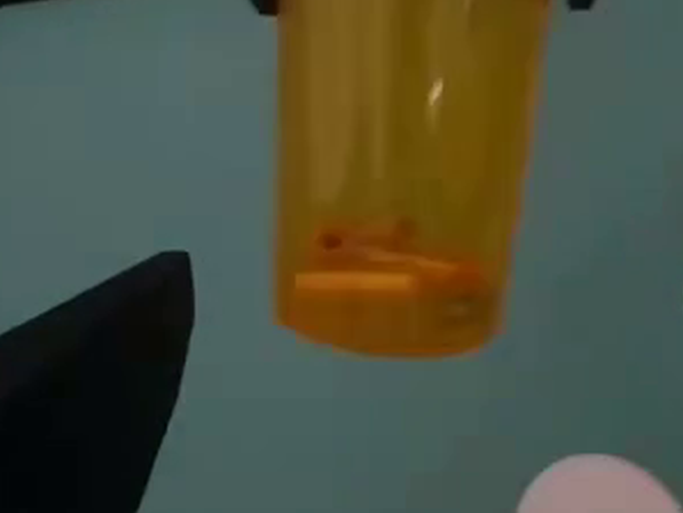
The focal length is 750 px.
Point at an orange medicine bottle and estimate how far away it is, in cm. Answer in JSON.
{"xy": [411, 115], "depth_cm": 10.0}
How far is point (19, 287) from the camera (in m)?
0.377
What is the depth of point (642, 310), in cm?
30.2
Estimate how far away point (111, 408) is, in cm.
8.2
